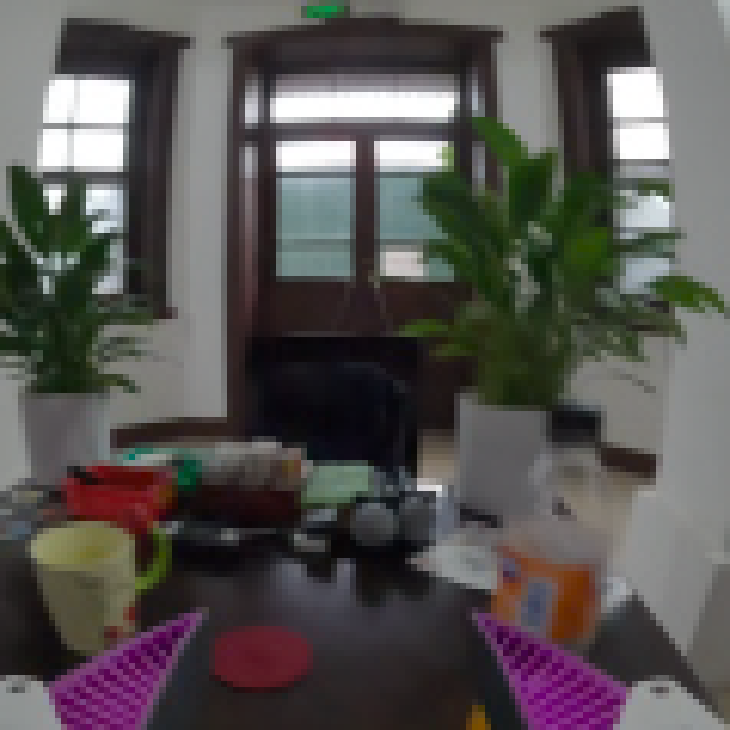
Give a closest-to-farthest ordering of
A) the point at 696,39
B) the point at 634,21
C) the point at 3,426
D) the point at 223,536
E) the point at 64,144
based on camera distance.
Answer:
1. the point at 223,536
2. the point at 696,39
3. the point at 3,426
4. the point at 634,21
5. the point at 64,144

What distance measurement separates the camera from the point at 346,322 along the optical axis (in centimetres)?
378.2

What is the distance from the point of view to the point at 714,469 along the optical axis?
1119 millimetres

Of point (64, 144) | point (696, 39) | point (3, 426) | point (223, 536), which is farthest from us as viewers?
point (64, 144)

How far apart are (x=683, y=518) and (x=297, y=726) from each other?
130.3 centimetres

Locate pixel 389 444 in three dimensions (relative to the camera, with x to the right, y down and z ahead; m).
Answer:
(0.055, 0.175, 1.175)

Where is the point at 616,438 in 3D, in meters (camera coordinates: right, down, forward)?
(1.635, 0.447, 3.181)

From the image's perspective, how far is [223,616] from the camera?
0.493 meters

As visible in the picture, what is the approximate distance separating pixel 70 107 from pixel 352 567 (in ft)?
11.815

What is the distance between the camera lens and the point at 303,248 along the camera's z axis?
12.227 feet

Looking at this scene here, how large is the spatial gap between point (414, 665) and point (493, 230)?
0.578m

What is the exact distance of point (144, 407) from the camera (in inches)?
135.01

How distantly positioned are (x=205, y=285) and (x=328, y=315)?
0.886 metres

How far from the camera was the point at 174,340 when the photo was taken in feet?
11.490

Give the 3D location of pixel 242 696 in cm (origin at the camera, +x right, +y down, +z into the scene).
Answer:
(-9.9, 27.3, 37.4)

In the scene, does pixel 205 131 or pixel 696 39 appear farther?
pixel 205 131

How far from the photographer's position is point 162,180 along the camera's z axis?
3301 mm

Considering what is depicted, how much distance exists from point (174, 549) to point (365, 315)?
320.2cm

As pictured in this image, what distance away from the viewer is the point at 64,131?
290.7cm

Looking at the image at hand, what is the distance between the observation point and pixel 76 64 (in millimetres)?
2822

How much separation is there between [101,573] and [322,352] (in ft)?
3.478

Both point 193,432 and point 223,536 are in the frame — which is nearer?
point 223,536

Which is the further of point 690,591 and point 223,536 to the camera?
point 690,591
